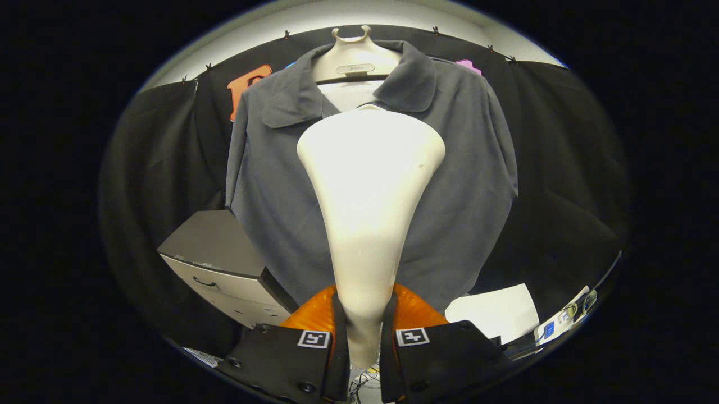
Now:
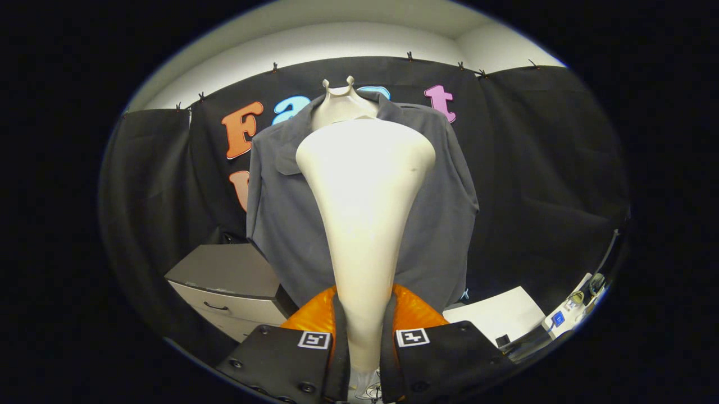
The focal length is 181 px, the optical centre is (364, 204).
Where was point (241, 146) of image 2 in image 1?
hidden
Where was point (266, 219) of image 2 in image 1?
[248, 184]
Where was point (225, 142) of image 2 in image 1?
[229, 105]
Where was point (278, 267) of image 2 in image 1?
[261, 243]
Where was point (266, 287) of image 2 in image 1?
[251, 265]
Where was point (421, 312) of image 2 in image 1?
on the gripper
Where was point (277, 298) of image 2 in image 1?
[263, 277]
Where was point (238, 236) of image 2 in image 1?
hidden
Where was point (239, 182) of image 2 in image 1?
hidden
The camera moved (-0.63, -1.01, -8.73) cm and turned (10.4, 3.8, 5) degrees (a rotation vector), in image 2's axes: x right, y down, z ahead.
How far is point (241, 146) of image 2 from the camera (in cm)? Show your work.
Same point in image 1: hidden, so can't triangulate
Estimated depth ≈ 83.1 cm
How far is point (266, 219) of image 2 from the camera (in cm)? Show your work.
Same point in image 1: (248, 184)
Lens distortion: too large to triangulate
Estimated depth ≈ 32.0 cm
